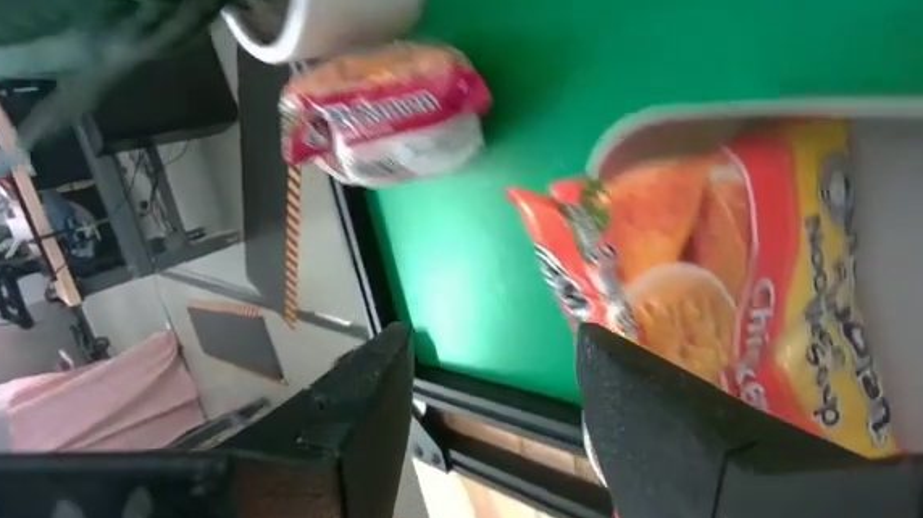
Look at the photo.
Poking the white tray near <896, 137> so it moves toward the image's vertical centre line: left or right side?
right
Switching this landscape shot to portrait by rotating it 90 degrees to the right, is the red packet near <383, 112> above or below the orange-red chicken packet near <702, 265>?
above
To give the red packet near <383, 112> more sideways clearance from the orange-red chicken packet near <702, 265>, which way should the red packet near <383, 112> be slid in the image, left or right?
left
A time-of-flight sensor at the camera times light round trips. Which gives the longer round trip: the orange-red chicken packet near <702, 265> or the red packet near <383, 112>?
the red packet
